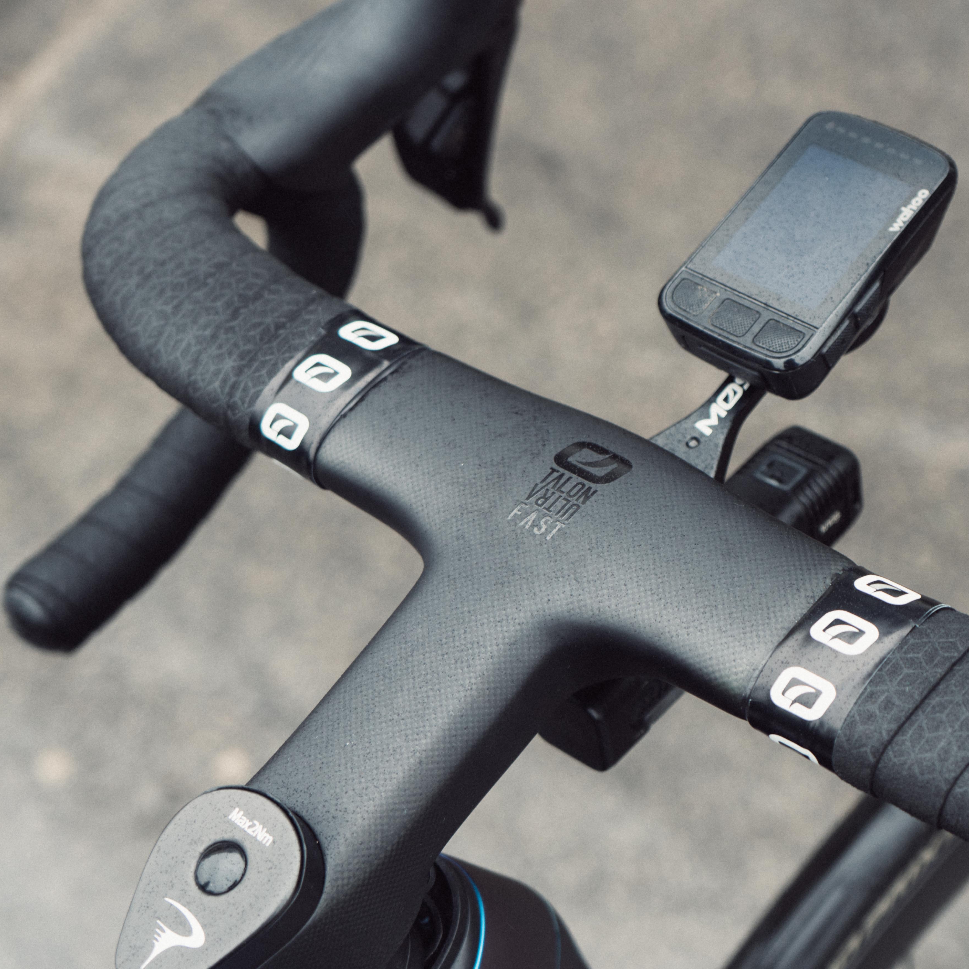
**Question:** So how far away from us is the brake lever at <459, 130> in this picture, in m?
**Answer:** The camera is 0.62 meters from the brake lever at <459, 130>.

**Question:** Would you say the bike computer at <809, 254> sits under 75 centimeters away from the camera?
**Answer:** yes

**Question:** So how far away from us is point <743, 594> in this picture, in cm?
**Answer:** Close to 44 centimeters.

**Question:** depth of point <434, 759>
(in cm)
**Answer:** Its depth is about 43 centimeters.

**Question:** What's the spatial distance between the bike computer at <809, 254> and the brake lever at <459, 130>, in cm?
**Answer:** 16 centimeters

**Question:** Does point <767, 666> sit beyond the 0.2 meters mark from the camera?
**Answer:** yes

